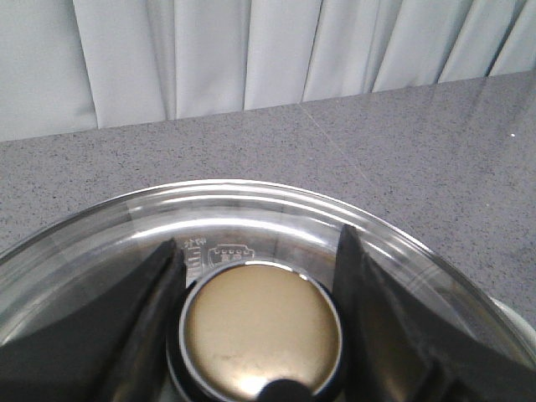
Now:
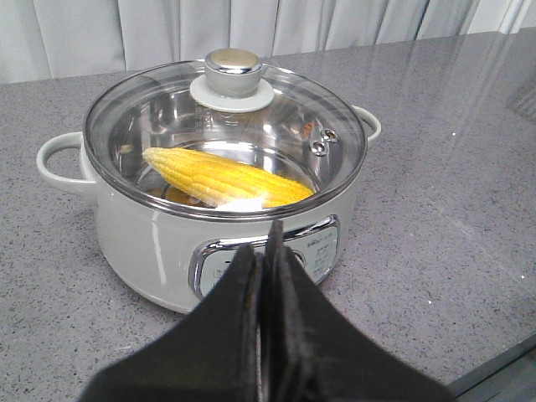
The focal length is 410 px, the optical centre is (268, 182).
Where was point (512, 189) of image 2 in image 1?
out of view
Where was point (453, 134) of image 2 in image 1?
out of view
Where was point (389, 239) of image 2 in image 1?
out of view
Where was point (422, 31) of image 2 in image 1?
[499, 65]
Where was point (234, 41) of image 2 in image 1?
[252, 84]
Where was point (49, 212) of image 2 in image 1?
out of view
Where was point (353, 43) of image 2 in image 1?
[411, 82]
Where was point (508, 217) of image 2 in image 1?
out of view
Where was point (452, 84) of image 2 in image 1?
out of view
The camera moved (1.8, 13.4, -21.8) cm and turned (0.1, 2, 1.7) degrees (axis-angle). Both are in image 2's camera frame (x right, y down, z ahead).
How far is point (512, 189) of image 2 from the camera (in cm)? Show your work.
Match in image 1: out of view, so can't triangulate
Estimated depth ≈ 54.9 cm
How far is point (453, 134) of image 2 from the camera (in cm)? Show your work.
Match in image 1: out of view, so can't triangulate
Estimated depth ≈ 64.9 cm
